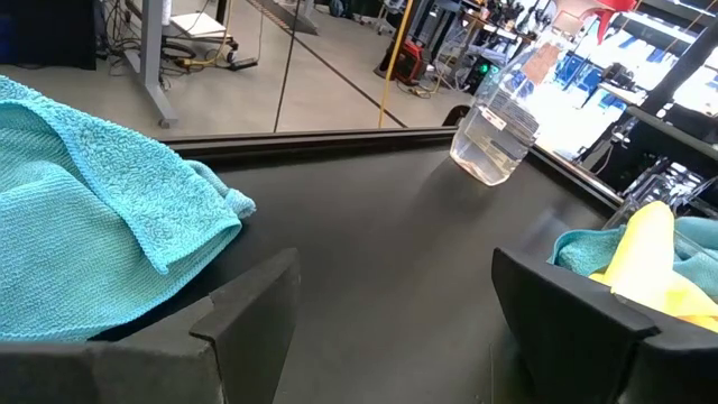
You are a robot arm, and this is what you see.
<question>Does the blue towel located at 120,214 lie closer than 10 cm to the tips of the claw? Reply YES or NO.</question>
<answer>NO</answer>
